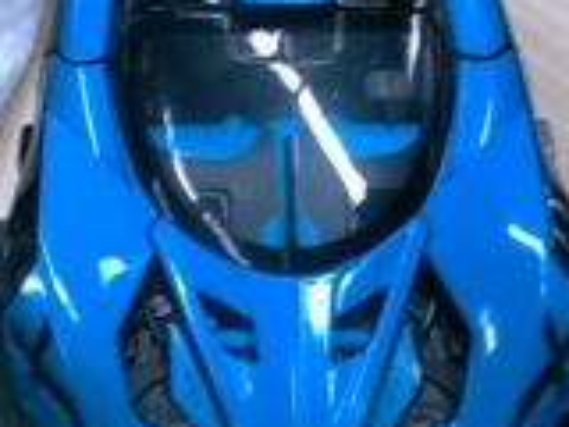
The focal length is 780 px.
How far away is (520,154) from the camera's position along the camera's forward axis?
0.293 feet

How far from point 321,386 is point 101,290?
0.085 feet

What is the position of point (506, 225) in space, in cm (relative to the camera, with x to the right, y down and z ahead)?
(2.3, 0.1, 8.5)

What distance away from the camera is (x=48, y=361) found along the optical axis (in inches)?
2.89

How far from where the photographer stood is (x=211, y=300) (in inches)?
3.40

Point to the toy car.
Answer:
[286,154]

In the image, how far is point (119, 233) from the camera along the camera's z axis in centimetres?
8.8

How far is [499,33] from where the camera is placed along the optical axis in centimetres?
9.6

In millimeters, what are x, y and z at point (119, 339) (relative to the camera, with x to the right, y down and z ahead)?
(-18, 14, 83)

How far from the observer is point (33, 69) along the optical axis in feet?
0.42

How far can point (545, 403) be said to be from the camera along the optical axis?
0.08 meters

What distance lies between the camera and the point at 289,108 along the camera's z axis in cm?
9.0

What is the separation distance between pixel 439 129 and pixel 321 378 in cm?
3.5

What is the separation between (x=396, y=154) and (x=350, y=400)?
1.20 inches

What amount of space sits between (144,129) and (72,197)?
0.044 feet
